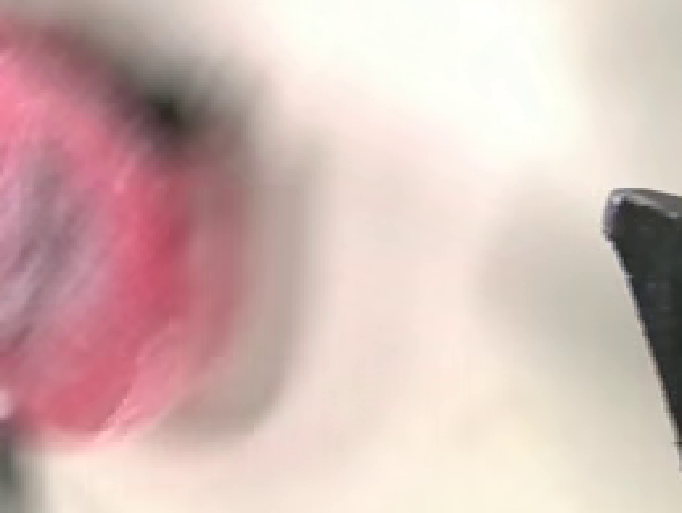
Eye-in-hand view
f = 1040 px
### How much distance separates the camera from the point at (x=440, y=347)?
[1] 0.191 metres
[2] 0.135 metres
[2]

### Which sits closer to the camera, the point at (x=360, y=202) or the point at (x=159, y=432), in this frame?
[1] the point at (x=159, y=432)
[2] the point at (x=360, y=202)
[2]

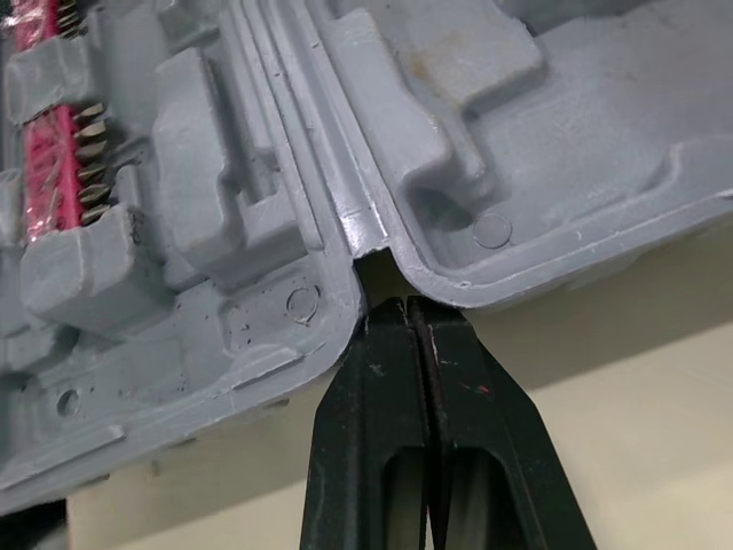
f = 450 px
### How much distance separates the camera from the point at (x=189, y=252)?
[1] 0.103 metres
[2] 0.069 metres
[1]

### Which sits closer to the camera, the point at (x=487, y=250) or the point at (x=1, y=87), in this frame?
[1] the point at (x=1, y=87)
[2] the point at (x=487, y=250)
[2]

